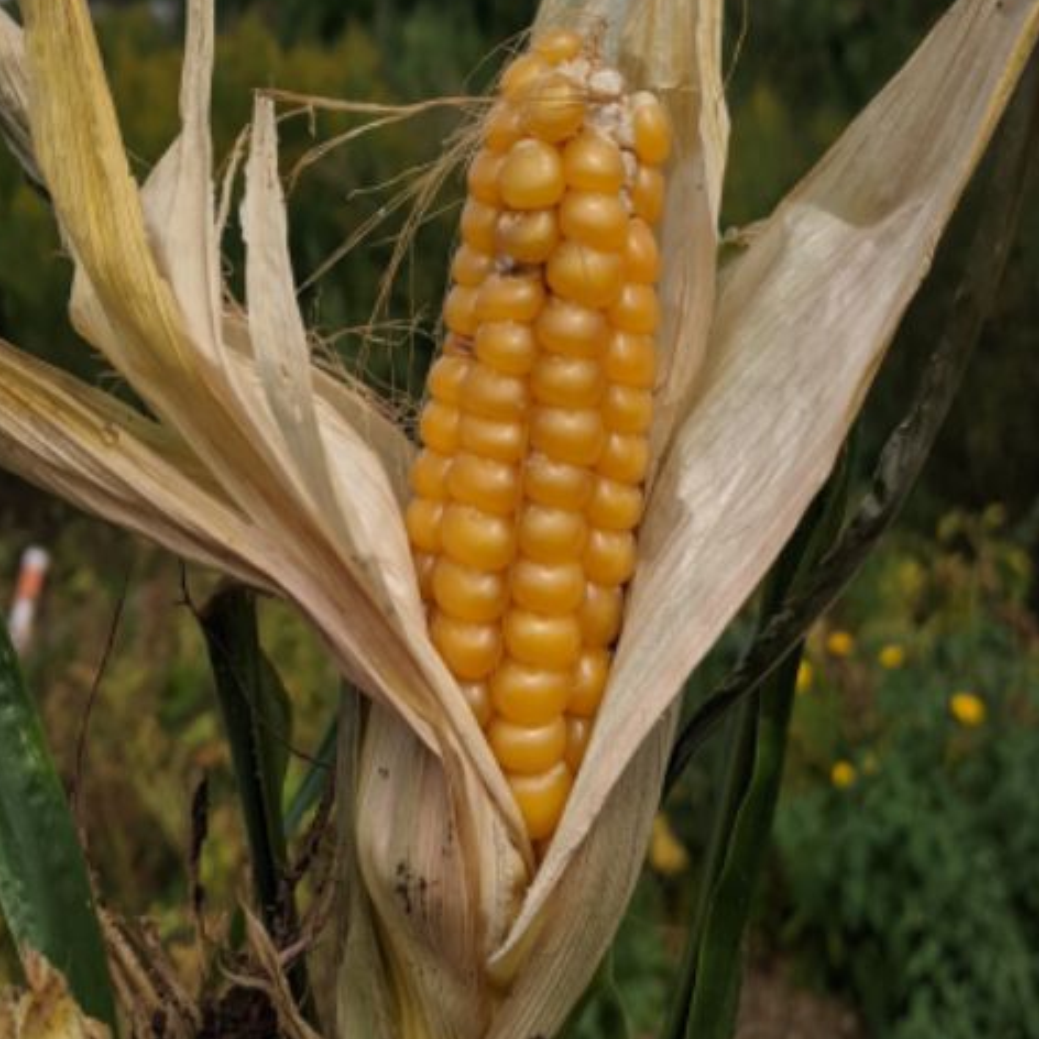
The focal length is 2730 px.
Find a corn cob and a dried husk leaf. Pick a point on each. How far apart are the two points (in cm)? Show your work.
Corn cob: pixel (544, 408), depth: about 48.5 cm
Dried husk leaf: pixel (100, 456), depth: about 50.5 cm
Gap in the image plane: about 8.3 cm
Depth gap = 50.5 - 48.5 = 2.0 cm
Distance = sqrt(gap in the image plane^2 + depth gap^2) = sqrt(8.3^2 + 2.0^2) = 8.5 cm
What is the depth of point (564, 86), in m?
0.485
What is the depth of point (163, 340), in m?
0.486
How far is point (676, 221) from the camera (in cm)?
50.5
